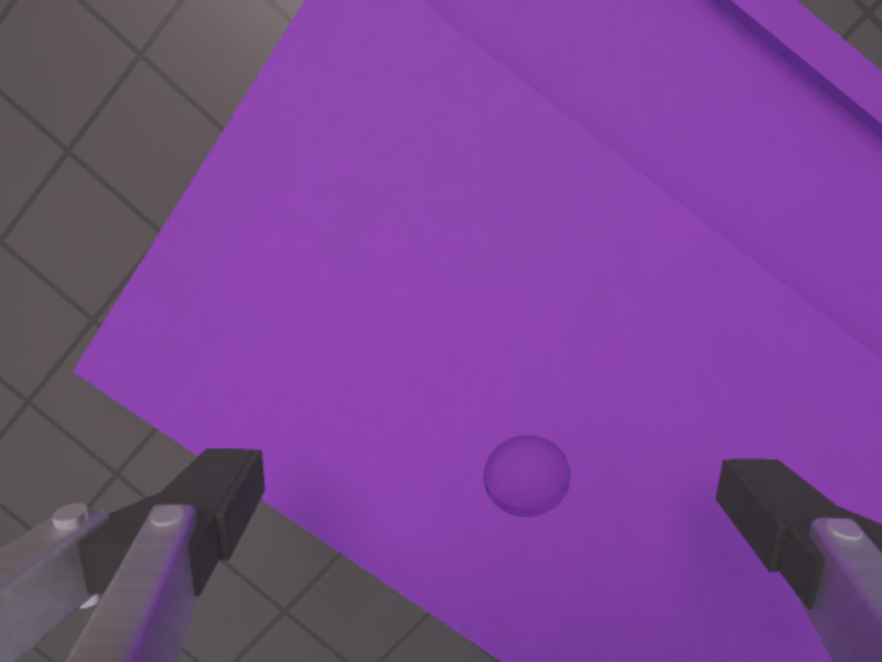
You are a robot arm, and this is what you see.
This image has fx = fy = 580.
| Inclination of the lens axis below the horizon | 80° |
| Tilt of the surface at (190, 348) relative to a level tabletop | 0° |
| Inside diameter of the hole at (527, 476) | 23 mm |
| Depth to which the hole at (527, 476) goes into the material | 5 mm |
